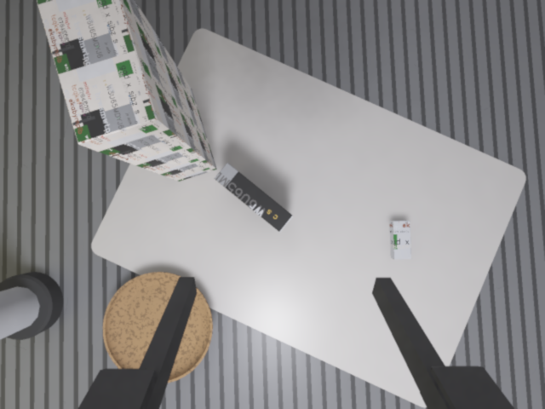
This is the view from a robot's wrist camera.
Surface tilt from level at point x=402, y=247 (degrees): 0
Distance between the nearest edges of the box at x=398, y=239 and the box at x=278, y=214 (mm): 149
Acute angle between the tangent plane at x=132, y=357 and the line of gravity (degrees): 69
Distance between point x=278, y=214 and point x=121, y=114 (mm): 186
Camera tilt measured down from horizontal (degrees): 87
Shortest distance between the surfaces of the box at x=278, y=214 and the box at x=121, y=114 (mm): 25
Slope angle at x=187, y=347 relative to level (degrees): 2
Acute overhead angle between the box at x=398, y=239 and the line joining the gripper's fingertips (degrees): 89
